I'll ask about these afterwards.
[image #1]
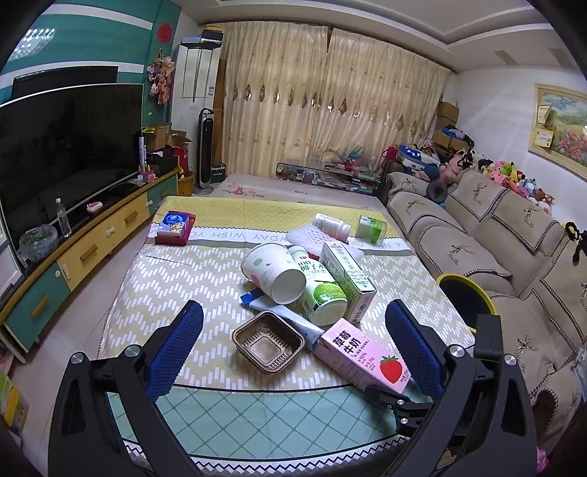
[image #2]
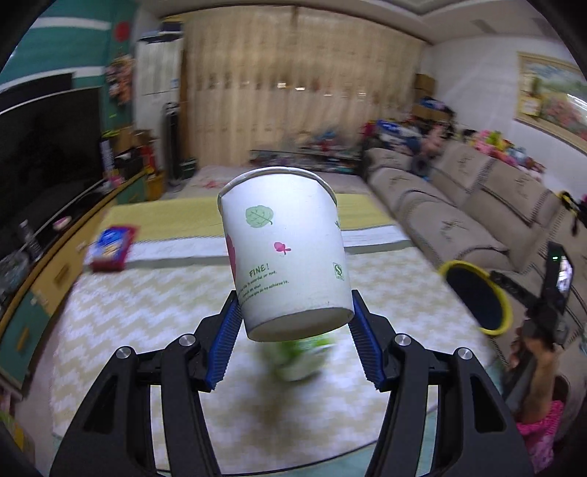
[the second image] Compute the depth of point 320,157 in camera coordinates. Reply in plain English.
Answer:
About 254 cm from the camera.
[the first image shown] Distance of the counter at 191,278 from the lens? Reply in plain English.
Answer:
35 cm, roughly.
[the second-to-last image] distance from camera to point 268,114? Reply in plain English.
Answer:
Close to 259 cm.
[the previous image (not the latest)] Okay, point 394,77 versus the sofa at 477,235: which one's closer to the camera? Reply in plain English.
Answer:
The sofa at 477,235 is closer.
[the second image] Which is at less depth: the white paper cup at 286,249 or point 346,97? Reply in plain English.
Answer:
Going with the white paper cup at 286,249.
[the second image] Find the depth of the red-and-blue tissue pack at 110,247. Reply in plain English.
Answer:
That's 28 cm.
